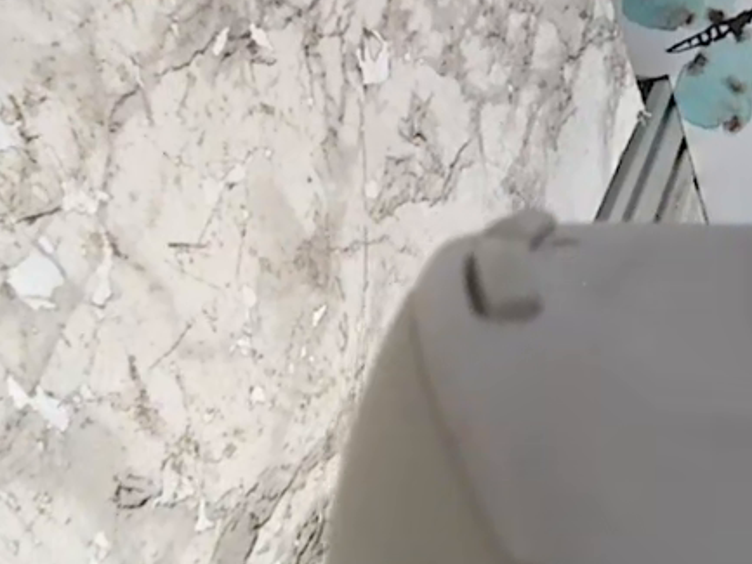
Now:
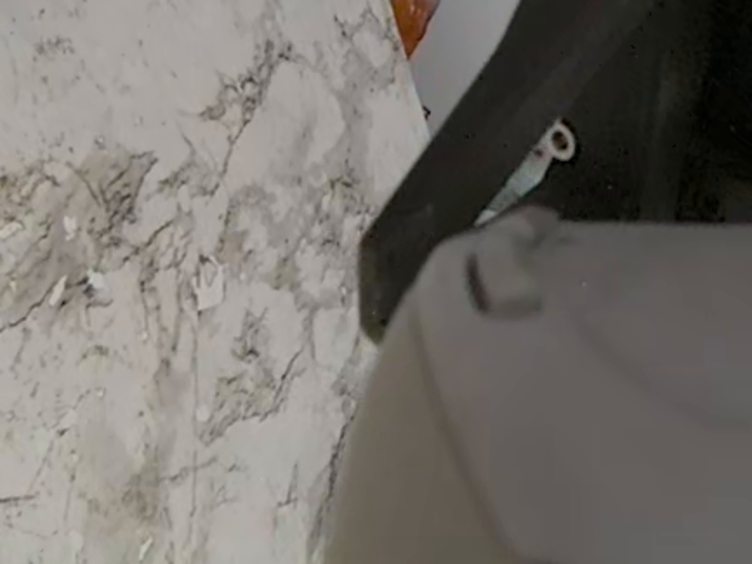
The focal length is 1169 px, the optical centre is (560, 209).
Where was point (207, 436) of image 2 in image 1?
[377, 213]
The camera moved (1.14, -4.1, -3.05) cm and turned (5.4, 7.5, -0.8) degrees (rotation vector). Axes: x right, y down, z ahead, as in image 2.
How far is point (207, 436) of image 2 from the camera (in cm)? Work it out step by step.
Same point in image 1: (377, 213)
Lens distortion: small, but non-square pixels can throw off triangulation
Depth by eye ~ 44.3 cm
